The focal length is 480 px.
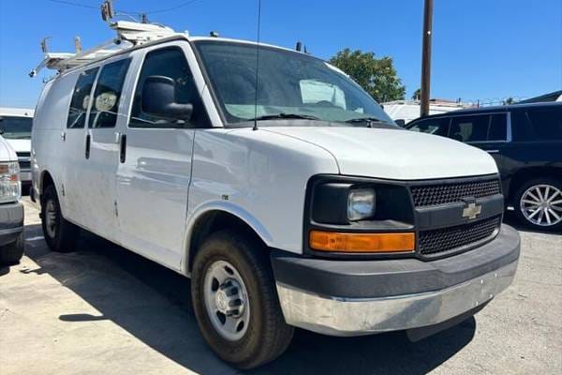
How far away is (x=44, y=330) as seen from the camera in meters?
3.49

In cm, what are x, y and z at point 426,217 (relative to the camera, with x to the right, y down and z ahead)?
(75, 16, 248)

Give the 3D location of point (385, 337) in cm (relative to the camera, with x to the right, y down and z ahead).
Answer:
(74, 106, 340)

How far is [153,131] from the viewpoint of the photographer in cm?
347

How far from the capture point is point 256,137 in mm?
2703

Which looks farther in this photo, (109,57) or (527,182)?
(527,182)

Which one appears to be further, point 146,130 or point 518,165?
point 518,165

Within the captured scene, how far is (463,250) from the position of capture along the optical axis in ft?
9.18

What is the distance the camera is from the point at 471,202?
2820 mm

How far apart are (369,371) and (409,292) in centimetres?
84

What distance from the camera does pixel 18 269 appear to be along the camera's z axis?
16.5 feet

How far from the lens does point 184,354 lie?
311cm

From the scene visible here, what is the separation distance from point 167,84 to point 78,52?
4199mm

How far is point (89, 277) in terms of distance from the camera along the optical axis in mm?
4703

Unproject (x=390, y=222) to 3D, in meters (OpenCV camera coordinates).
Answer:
(0.56, 0.18, 2.45)

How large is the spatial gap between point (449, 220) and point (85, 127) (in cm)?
352

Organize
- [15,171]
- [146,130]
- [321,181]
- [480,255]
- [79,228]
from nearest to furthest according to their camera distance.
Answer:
[321,181], [480,255], [146,130], [15,171], [79,228]

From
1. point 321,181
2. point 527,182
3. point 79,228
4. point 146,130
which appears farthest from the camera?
point 527,182

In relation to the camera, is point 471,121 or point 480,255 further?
point 471,121

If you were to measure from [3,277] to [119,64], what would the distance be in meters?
2.42

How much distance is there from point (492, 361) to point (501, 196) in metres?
1.08

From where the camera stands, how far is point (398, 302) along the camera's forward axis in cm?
234

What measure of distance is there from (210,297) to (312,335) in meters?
0.85
